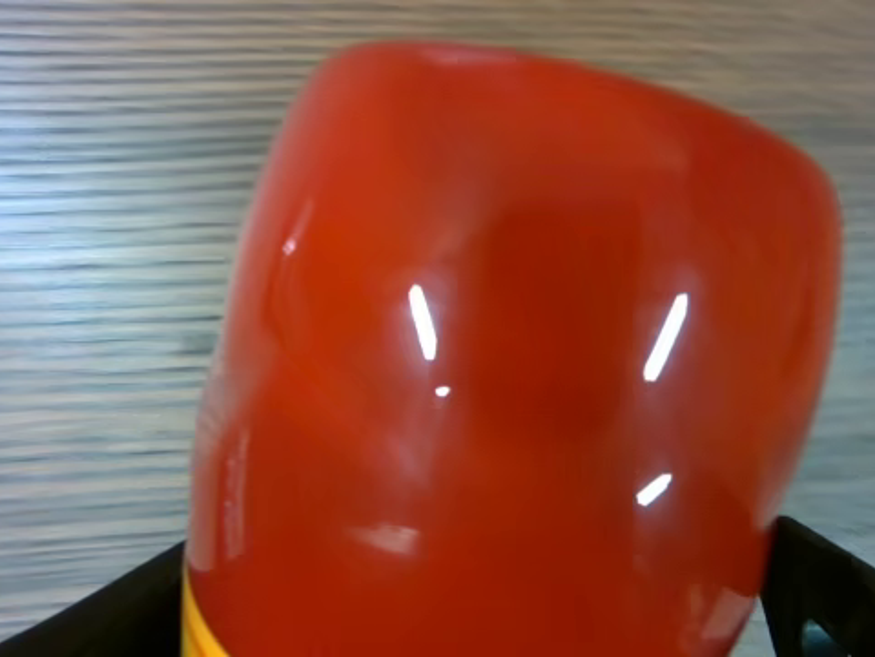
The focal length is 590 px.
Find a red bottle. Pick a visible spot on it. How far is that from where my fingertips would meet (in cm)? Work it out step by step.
Where the fingertips would meet: pixel (509, 543), depth ≈ 9.5 cm
Red bottle: pixel (518, 371), depth ≈ 9.1 cm
Forward = object depth - fingertip depth = 9.1 - 9.5 = -0.4 cm
Right of the fingertips ≈ 0.1 cm
Down from the fingertips ≈ -2.8 cm
Distance = sqrt(forward^2 + right^2 + down^2) = sqrt((-0.4)^2 + 0.1^2 + (-2.8)^2) = 2.8 cm
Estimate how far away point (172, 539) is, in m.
0.10
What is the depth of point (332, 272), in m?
0.09
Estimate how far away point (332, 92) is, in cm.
9.3
